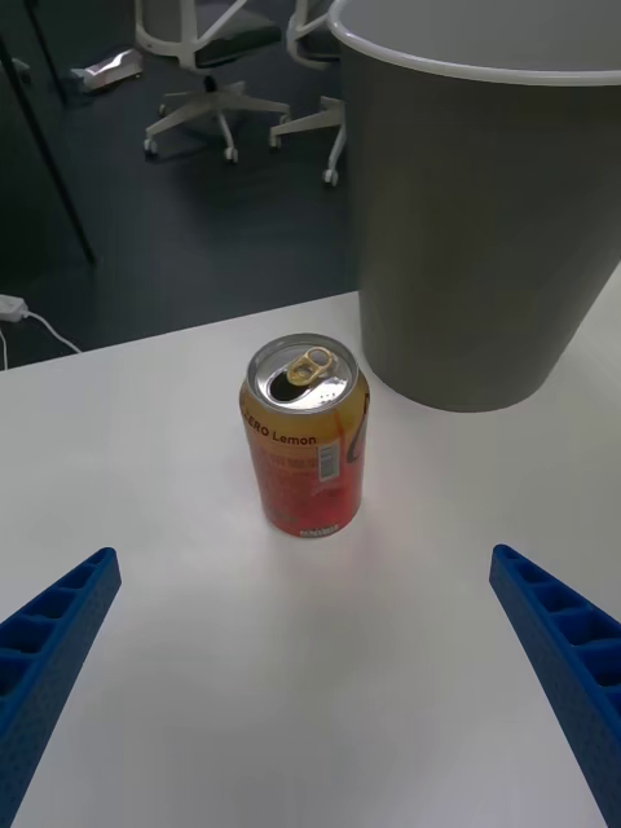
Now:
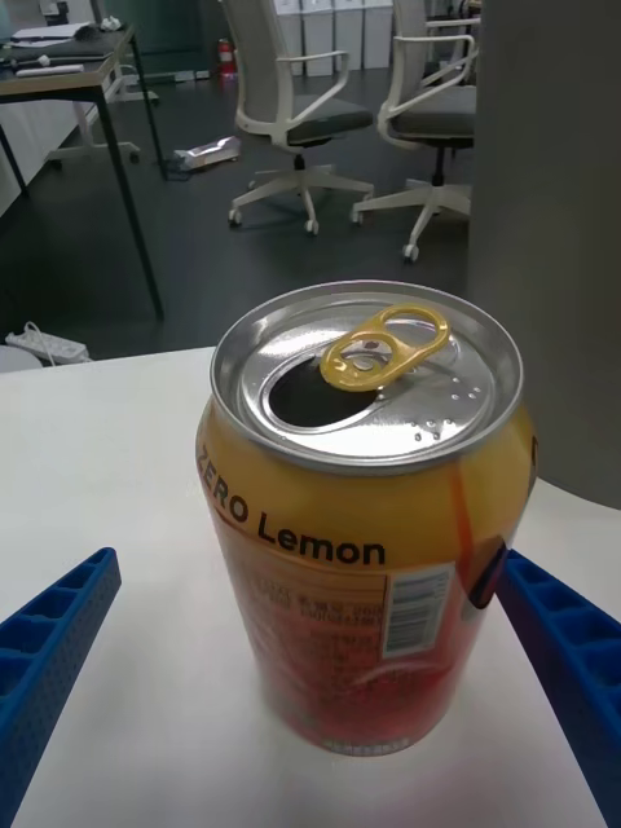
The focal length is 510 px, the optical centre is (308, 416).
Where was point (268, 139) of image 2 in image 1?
[175, 60]
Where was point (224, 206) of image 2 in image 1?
[137, 135]
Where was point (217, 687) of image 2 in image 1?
[243, 523]
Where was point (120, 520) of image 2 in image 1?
[166, 448]
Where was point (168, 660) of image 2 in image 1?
[215, 515]
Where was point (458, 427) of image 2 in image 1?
[336, 395]
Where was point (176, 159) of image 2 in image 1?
[74, 79]
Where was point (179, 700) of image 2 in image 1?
[225, 531]
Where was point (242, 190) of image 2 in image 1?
[154, 117]
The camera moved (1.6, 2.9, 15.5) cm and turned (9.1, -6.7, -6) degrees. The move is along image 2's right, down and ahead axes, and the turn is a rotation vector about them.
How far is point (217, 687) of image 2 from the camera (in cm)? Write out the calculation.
Match in image 1: (243, 523)
Lens distortion: small
Without the rotation = (243, 523) rotated by (-9.1, 6.7, 6) degrees = (286, 605)
Disparity in y = 605 - 687 = -82 px
Pixels from centre = 605 - 416 = 189 px
Depth = (focal length · move down - pixels from centre · move ahead) / disparity = (510 · 2.9 - 189 · 15.5) / (-82) = (1479 - 2929.5) / (-82) = -1450.5 / (-82) = 17.7 cm
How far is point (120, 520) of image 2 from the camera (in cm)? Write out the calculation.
Match in image 1: (166, 448)
Lens distortion: small
Without the rotation = (166, 448) rotated by (-9.1, 6.7, 6) degrees = (220, 517)
Disparity in x = 220 - 120 = 100 px
Pixels from centre = 220 - 308 = -88 px
Depth = (focal length · move right - pixels from centre · move ahead) / disparity = (510 · 1.6 - (-88) · 15.5) / 100 = (816 - (-1364)) / 100 = 2180 / 100 = 21.8 cm
